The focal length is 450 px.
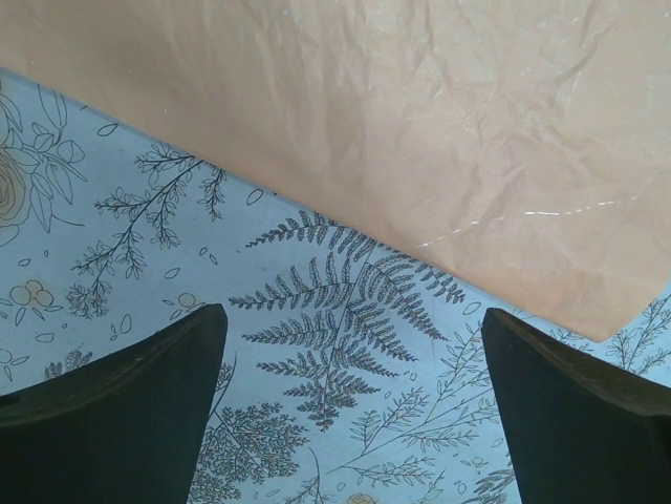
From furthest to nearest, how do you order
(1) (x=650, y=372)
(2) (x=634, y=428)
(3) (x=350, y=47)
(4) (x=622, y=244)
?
(1) (x=650, y=372) → (4) (x=622, y=244) → (3) (x=350, y=47) → (2) (x=634, y=428)

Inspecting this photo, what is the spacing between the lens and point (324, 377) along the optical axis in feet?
0.730

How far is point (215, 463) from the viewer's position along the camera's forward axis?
0.811 ft

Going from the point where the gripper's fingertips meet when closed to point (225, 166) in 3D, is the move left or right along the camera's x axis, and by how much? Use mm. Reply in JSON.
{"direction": "left", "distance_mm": 50}

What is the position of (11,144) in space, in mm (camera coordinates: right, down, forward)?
(-123, -41, 178)

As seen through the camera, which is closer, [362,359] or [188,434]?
[188,434]

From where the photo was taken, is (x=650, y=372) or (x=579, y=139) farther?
(x=650, y=372)

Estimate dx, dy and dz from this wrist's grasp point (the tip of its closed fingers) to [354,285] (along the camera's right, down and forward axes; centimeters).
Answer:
(0.2, -0.6, 5.2)

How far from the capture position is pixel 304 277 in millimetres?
200

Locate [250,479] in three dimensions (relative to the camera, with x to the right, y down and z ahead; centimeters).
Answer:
(-4.7, 12.7, 25.2)

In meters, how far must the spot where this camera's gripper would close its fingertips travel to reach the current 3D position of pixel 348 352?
0.072

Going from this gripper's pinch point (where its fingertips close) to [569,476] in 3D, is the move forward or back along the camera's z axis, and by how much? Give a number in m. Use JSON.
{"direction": "back", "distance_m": 0.063}

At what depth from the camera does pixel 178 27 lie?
0.159 meters

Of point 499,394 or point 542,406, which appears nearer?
point 542,406

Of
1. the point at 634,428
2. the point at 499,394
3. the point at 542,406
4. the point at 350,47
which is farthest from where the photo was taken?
the point at 350,47

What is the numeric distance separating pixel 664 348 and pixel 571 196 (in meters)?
0.102

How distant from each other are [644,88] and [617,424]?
14.9cm

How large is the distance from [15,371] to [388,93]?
0.215 metres

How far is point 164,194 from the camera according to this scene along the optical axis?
0.185 metres

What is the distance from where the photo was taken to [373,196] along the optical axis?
18.4cm

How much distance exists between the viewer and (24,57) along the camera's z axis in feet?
0.539

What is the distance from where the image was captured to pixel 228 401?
229 mm

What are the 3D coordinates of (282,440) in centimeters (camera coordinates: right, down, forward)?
(-2.8, 10.0, 24.0)

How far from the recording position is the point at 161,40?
0.161 metres

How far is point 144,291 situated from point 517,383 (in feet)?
0.524

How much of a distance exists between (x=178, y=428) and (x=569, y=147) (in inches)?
6.63

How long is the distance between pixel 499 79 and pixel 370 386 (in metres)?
0.151
